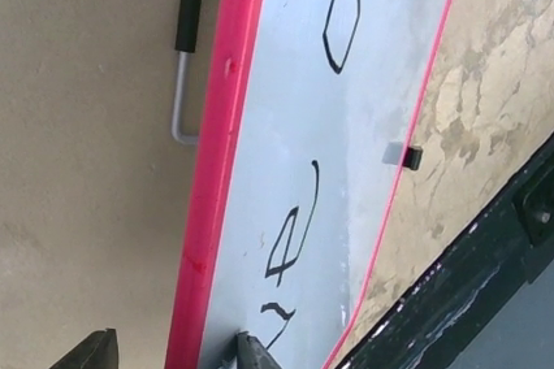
1. Please report the distance between the lens and the whiteboard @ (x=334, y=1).
13 cm
2. Should the TCP slide left or right to align with the whiteboard?
Right
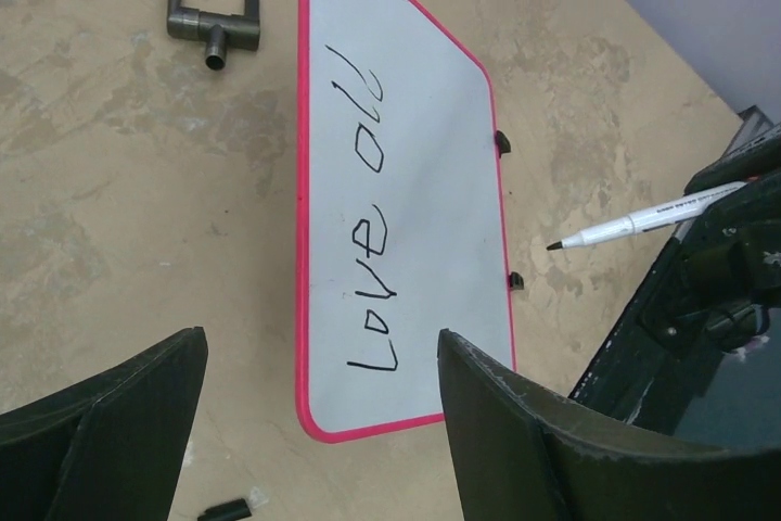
3. Please report the distance between the lens and the marker.
19 cm
4. Should the TCP slide left or right to align with the marker?
Right
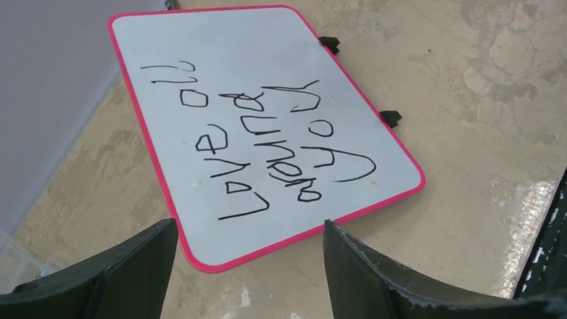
5. Please report the distance between the lens and the whiteboard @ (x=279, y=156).
32 cm
6. Should the TCP slide left or right to align with the whiteboard?
Right
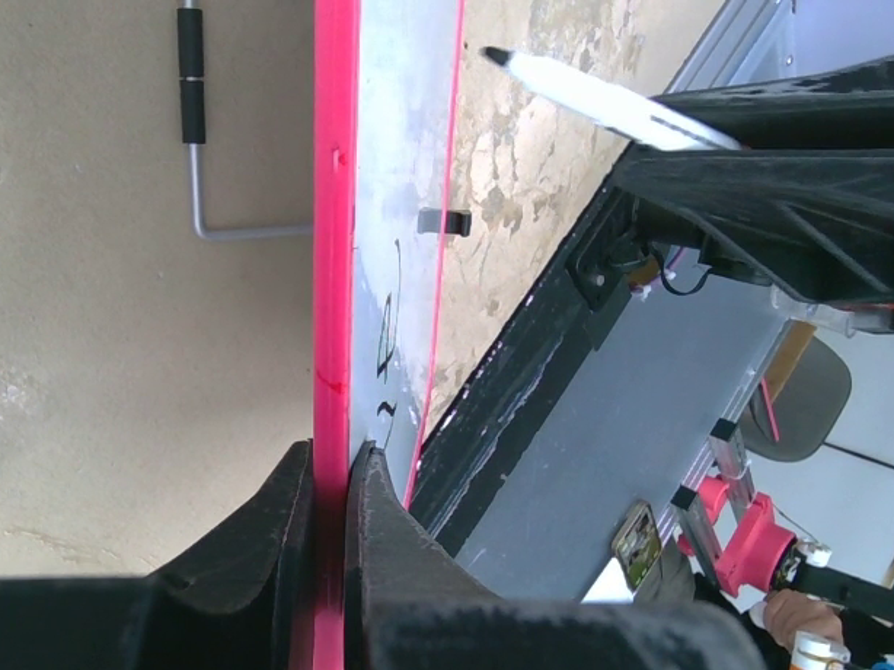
7. Please report the distance between the lens and the marker.
15 cm
8. Should the TCP slide left or right to align with the marker?
Right
